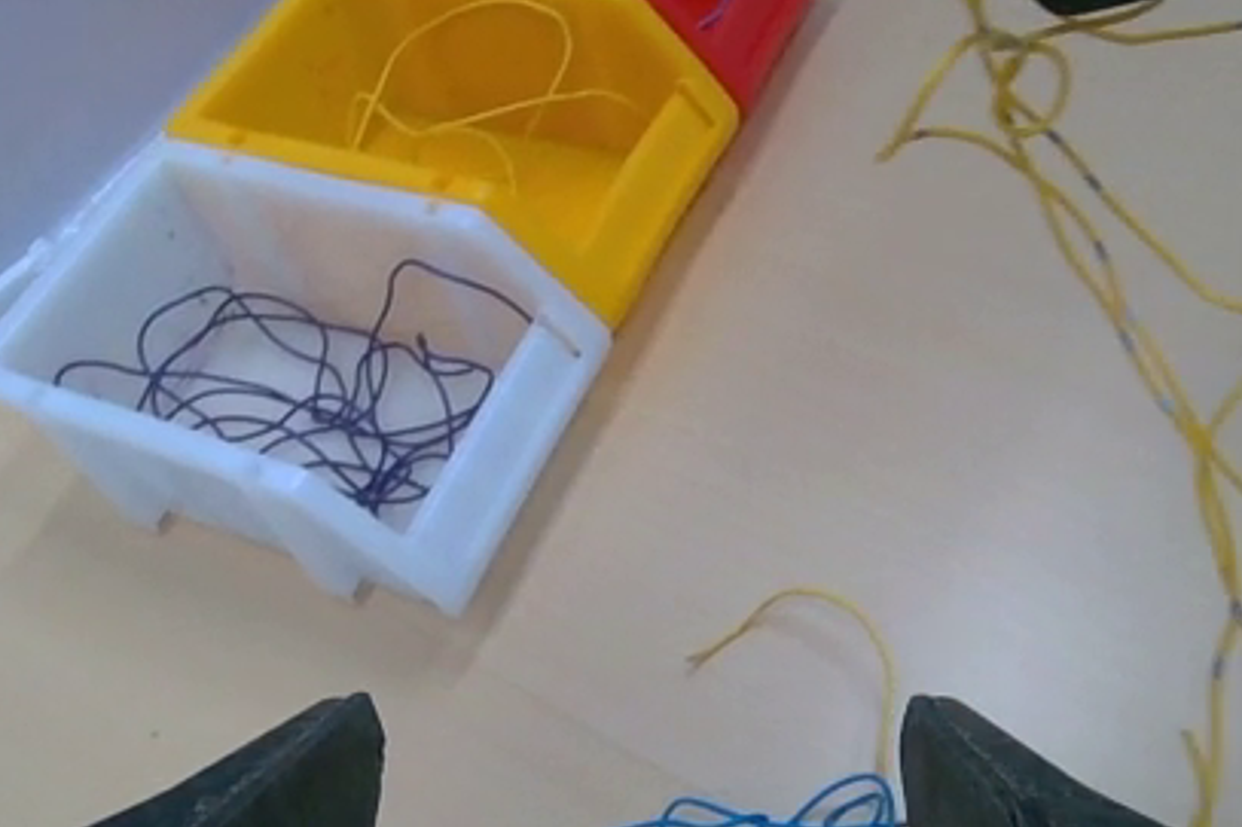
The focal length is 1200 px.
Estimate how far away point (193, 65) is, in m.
0.567
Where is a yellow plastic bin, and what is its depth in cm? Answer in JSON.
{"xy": [541, 99], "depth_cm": 49.6}
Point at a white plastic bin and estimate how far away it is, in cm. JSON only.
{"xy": [196, 218], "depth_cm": 45.2}
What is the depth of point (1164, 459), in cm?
41.0
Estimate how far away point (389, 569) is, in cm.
36.9
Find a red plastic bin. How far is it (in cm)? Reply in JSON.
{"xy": [740, 7], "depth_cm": 48.6}
